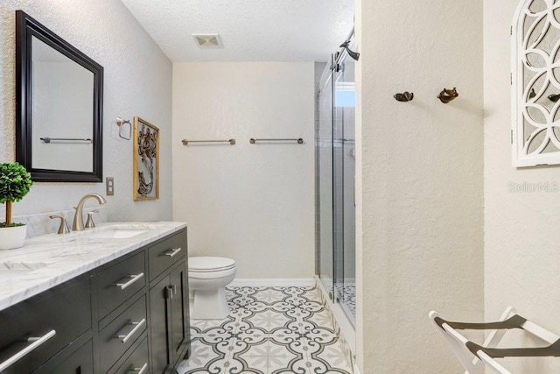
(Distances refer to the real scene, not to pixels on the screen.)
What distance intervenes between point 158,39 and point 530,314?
9.86 feet

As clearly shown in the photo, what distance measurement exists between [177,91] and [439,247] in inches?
106

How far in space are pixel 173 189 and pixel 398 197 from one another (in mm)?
2289

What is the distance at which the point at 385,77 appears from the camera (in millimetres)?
1386

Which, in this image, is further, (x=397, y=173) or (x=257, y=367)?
(x=257, y=367)

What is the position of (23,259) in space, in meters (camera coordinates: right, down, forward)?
(-0.77, 0.22, 0.88)

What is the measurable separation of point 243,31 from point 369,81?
1445 millimetres

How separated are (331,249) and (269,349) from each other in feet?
3.12

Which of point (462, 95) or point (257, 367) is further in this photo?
point (257, 367)

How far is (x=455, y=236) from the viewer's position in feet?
4.56

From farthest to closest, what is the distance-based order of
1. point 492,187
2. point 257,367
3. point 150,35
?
point 150,35 > point 257,367 > point 492,187

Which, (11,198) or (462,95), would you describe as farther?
(462,95)

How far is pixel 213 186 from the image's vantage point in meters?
2.98

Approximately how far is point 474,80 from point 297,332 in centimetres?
187

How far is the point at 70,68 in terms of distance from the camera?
150cm

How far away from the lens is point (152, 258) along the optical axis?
1.29m

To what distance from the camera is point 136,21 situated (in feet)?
7.33

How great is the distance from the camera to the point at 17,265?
85 cm

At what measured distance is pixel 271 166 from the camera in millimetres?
2975

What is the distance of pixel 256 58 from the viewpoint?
2.88 meters

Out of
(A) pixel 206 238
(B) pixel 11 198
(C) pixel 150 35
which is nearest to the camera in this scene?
(B) pixel 11 198

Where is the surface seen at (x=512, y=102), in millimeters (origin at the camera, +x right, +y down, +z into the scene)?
(945, -345, 1192)

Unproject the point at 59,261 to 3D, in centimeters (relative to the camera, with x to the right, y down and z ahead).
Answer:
(-64, 22, 85)
